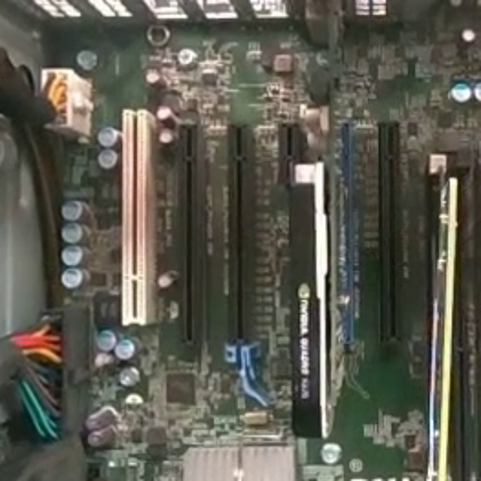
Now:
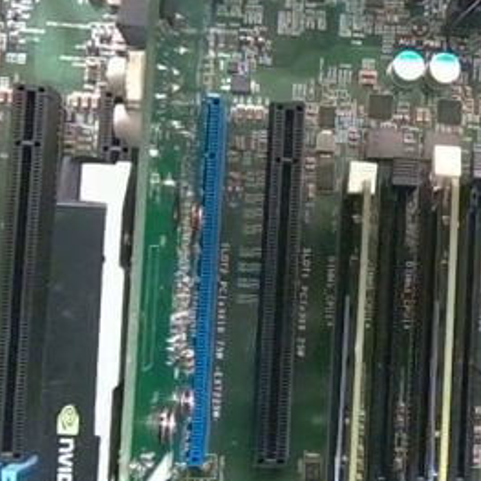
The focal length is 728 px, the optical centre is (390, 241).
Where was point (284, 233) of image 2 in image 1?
[392, 202]
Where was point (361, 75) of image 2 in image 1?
[431, 101]
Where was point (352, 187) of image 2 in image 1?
[431, 170]
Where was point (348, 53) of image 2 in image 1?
[422, 88]
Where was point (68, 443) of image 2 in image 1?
[305, 301]
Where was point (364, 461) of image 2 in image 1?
[450, 338]
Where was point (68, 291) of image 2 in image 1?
[300, 228]
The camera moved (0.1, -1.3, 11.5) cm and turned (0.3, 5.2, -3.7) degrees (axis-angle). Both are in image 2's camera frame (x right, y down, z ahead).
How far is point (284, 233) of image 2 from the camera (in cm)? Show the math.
In image 1: (392, 202)
Lens distortion: small
Without the rotation = (392, 202) rotated by (-0.3, -5.2, 3.7) degrees = (328, 204)
Disparity in x = 328 - 284 = 44 px
Pixels from centre = 328 - 390 = -62 px
Depth = (focal length * move right - pixels from centre * move ahead) / disparity = (728 * 0.1 - (-62) * 11.5) / 44 = (72.8 - (-713)) / 44 = 785.8 / 44 = 17.9 cm
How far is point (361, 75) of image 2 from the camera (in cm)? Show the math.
In image 1: (431, 101)
Lens distortion: small
Without the rotation = (431, 101) rotated by (-0.3, -5.2, 3.7) degrees = (374, 106)
Disparity in y = 106 - 75 = 31 px
Pixels from centre = 106 - 241 = -135 px
Depth = (focal length * move down - pixels from centre * move ahead) / disparity = (728 * (-1.3) - (-135) * 11.5) / 31 = (-946.4 - (-1552.5)) / 31 = 606.1 / 31 = 19.6 cm
